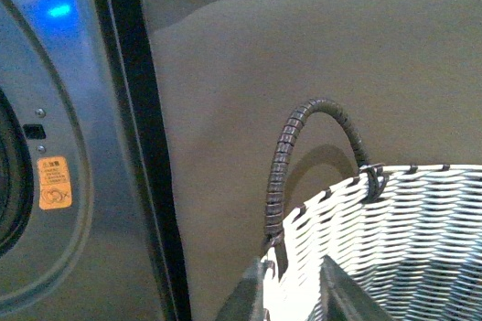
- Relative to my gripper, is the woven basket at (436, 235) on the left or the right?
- right
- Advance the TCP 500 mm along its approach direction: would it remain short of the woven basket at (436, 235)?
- no
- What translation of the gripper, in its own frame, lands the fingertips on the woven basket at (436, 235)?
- 187 mm right / 171 mm down / 231 mm forward
